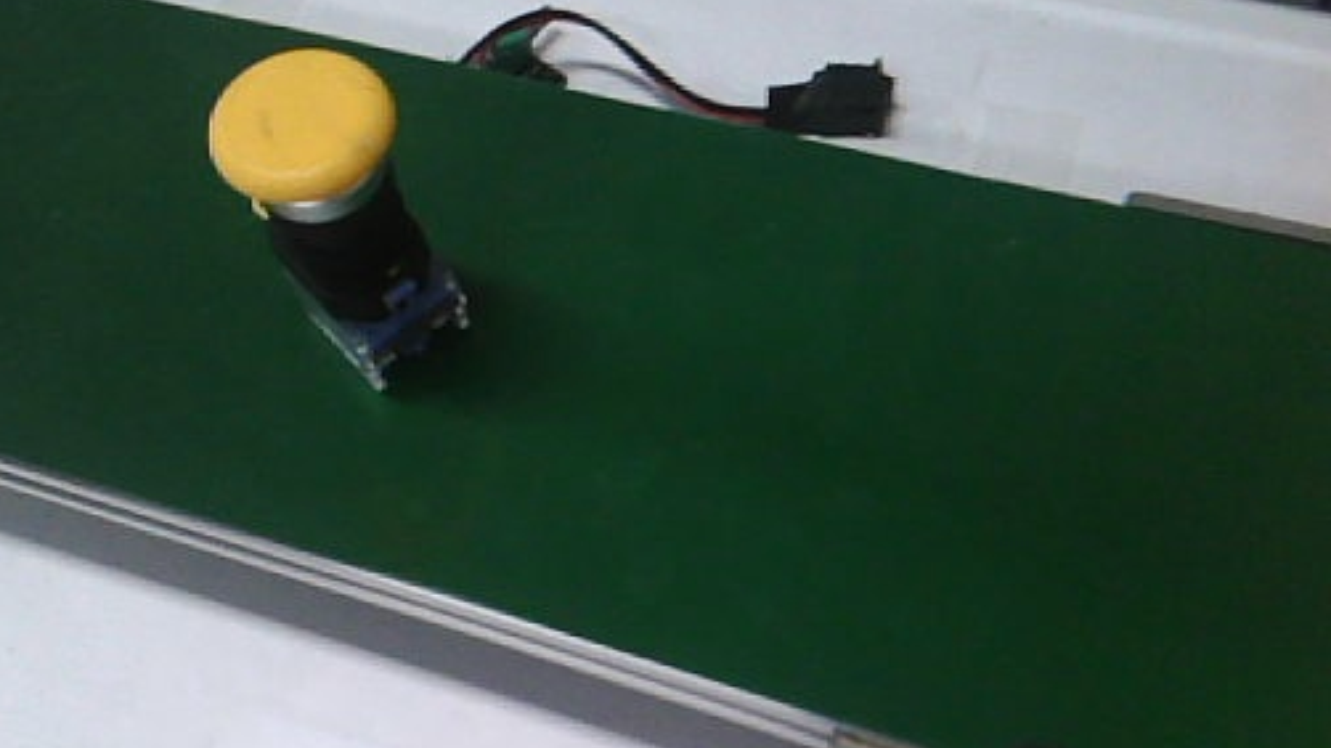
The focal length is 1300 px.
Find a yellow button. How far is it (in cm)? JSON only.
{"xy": [303, 128], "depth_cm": 24.4}
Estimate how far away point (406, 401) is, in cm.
31.7
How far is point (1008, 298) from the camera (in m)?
0.32
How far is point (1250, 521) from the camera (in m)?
0.29
